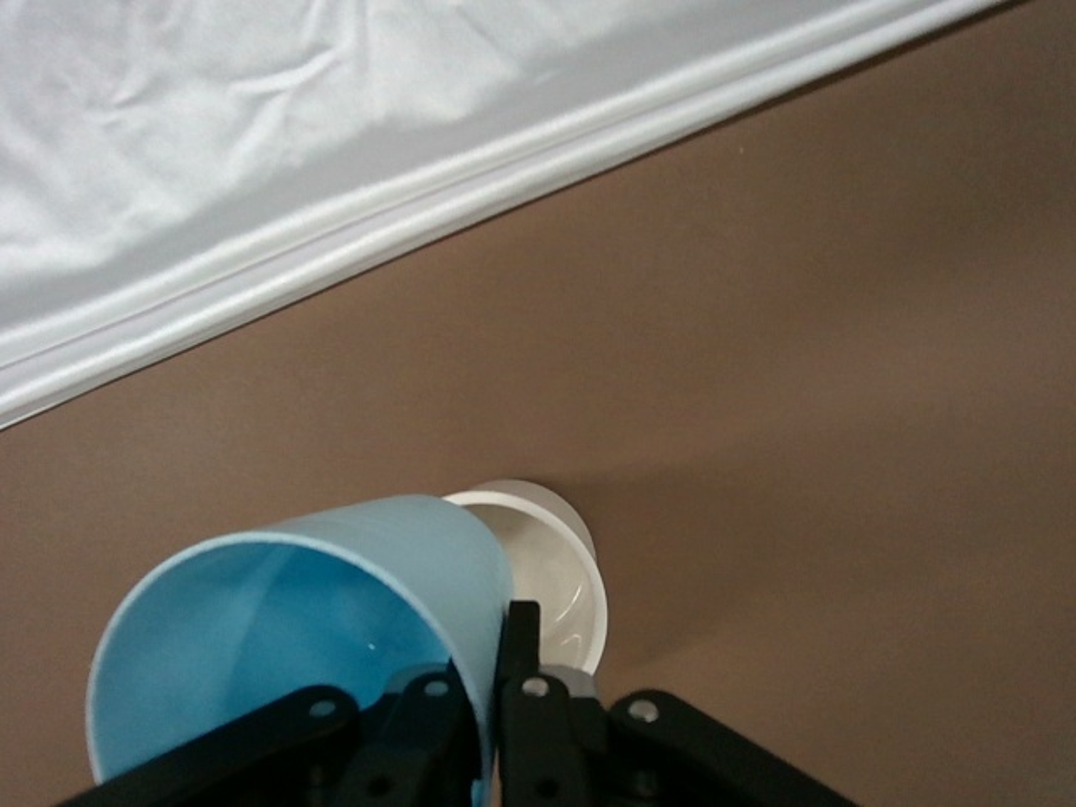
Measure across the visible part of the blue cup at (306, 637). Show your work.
Physical size: about 7.7 cm
Opposite edges: (101, 639), (498, 637)
Apparent size = sqrt((498 - 101)^2 + (639 - 637)^2) = 397 px
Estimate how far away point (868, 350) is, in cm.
31.5
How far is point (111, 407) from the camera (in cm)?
34.8
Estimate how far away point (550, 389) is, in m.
0.328
